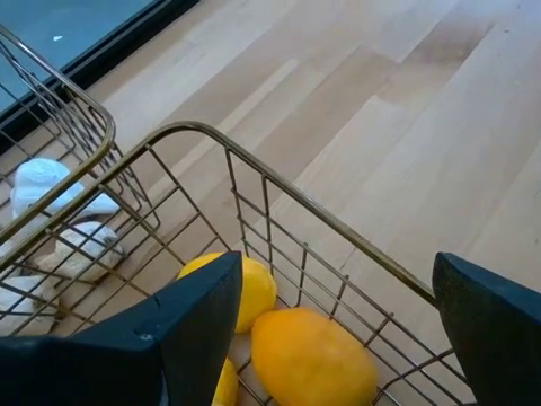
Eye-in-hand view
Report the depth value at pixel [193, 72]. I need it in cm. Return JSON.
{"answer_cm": 38.3}
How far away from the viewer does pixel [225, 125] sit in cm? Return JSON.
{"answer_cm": 34.6}
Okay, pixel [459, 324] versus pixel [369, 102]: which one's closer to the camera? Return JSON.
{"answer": "pixel [459, 324]"}
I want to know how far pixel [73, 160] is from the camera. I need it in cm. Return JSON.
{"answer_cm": 35.1}
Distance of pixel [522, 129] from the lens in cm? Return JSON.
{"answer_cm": 30.1}
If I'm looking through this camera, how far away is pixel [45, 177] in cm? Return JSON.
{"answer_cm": 28.0}
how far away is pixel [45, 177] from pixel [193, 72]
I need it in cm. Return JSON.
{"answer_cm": 17.8}
